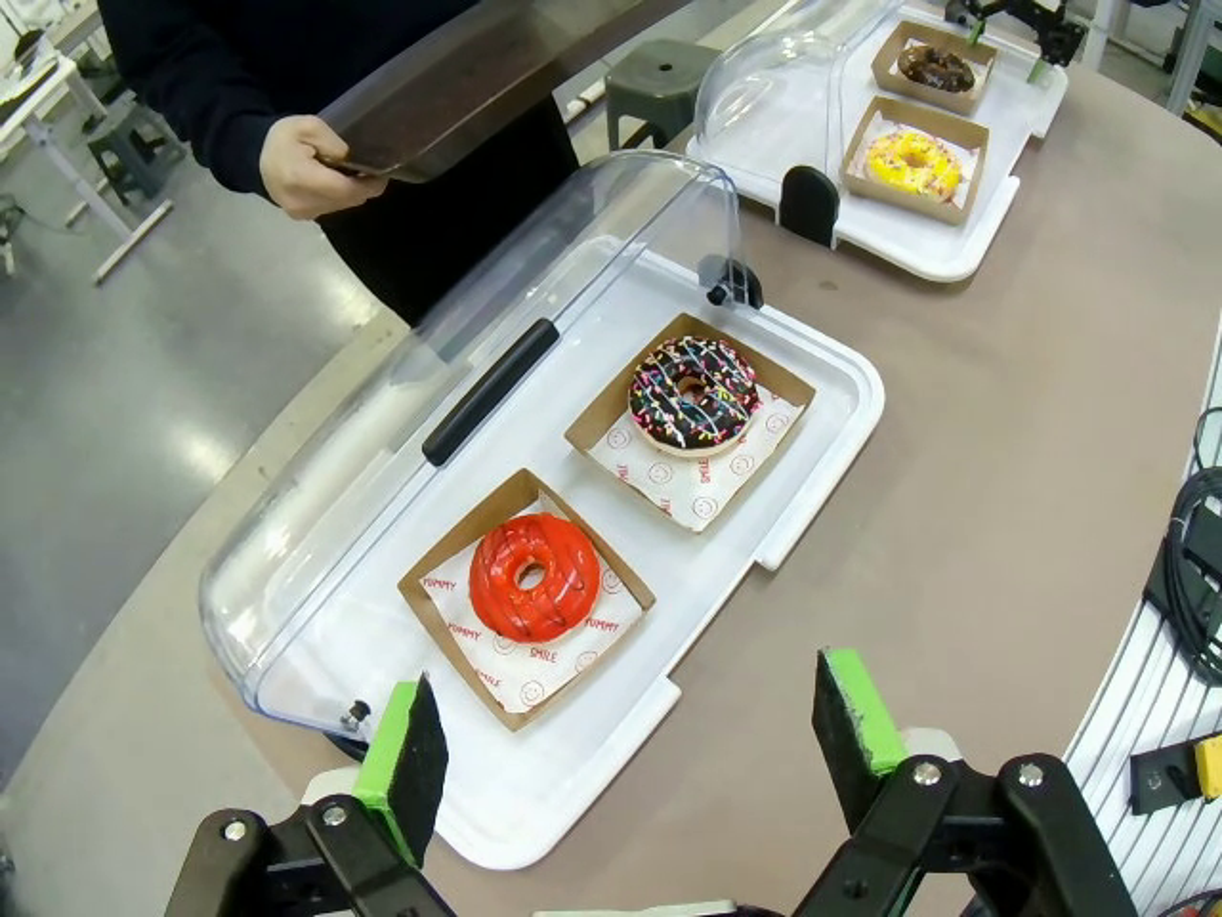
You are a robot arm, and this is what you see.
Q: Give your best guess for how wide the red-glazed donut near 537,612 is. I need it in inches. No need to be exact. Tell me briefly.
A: Something like 4 in.
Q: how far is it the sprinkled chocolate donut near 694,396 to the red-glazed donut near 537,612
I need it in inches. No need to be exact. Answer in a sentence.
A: They're about 7 in apart.
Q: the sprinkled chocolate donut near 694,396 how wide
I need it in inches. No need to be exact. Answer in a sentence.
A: I'd estimate 4 in.
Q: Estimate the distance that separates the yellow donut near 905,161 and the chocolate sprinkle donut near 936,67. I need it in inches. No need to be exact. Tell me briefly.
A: Close to 7 in.
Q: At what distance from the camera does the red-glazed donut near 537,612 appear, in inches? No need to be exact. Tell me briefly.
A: Approximately 18 in.
